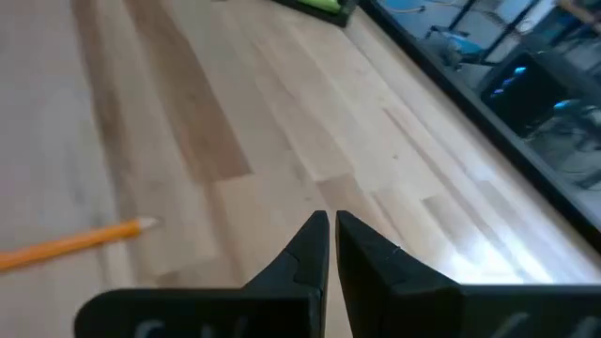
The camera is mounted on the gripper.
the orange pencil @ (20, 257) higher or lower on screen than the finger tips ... lower
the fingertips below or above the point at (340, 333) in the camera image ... above
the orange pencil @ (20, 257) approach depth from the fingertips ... 2 centimeters
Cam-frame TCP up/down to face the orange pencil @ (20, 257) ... down
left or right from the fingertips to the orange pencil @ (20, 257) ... left
